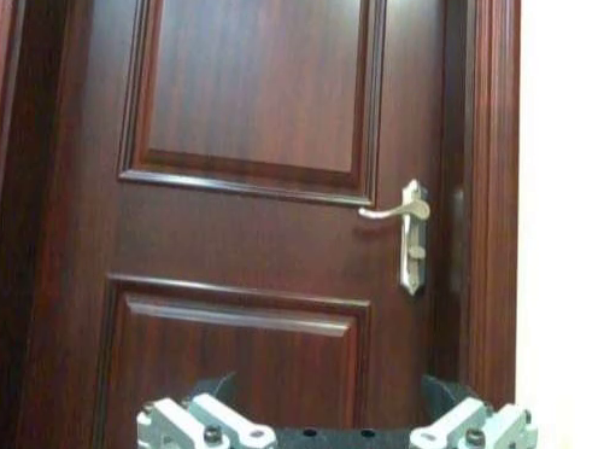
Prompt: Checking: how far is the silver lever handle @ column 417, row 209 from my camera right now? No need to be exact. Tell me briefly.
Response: Roughly 651 mm.

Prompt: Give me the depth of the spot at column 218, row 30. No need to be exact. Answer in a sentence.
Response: I'd estimate 707 mm.

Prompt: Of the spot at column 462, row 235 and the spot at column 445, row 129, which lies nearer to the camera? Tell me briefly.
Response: Looks like the spot at column 462, row 235.

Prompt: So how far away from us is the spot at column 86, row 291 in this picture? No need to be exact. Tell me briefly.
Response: 633 mm or so.

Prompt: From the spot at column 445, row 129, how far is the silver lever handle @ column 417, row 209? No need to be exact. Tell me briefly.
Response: Close to 115 mm.

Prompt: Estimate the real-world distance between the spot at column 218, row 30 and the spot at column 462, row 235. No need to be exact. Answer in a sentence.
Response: It comes to 486 mm.

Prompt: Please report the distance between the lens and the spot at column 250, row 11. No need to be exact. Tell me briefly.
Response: About 715 mm.

